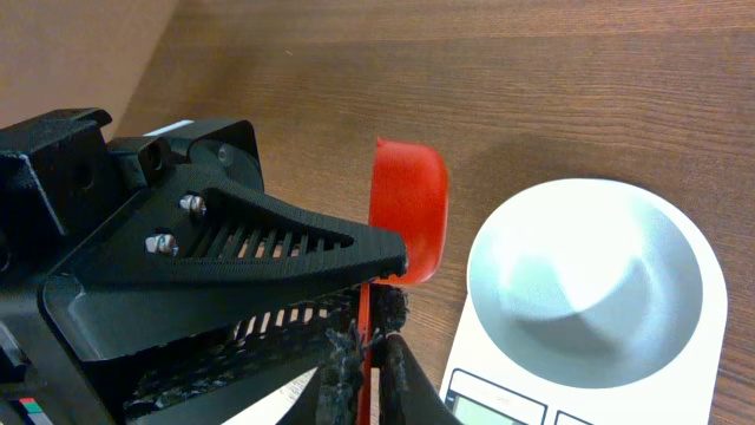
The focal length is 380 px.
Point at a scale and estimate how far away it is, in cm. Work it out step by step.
Position in the image: (588, 341)
Endpoints: (465, 302), (727, 302)
Apparent span = 727 - 465 = 262 px
Real span ~ 15.2 cm
Distance = focal length * real span / apparent span = 380 * 15.2 / 262 = 22.0 cm
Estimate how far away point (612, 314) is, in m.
0.238
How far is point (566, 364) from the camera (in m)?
0.231
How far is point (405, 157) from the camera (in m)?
0.141
